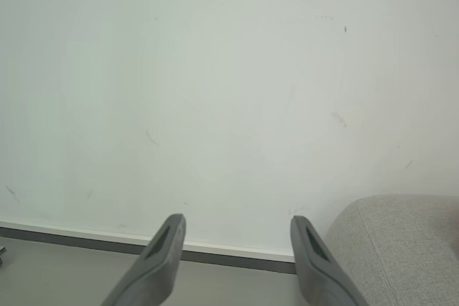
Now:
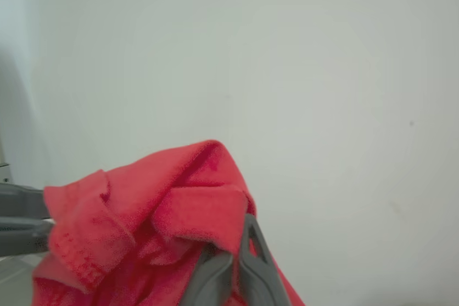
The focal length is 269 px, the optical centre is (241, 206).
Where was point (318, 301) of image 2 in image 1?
[270, 214]
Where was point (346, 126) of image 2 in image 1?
[281, 29]
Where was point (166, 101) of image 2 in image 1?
[79, 15]
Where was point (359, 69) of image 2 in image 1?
out of view
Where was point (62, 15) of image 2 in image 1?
out of view
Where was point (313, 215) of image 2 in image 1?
[258, 129]
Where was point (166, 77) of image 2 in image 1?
out of view
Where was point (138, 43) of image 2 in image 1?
out of view
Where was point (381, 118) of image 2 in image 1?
[313, 18]
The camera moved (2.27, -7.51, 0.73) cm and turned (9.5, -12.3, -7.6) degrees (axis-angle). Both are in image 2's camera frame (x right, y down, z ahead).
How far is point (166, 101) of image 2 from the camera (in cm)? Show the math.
Same point in image 1: (79, 15)
Lens distortion: too large to triangulate
Estimated depth ≈ 63.2 cm
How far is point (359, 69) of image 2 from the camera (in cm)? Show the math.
Same point in image 1: out of view, so can't triangulate
Estimated depth ≈ 46.0 cm
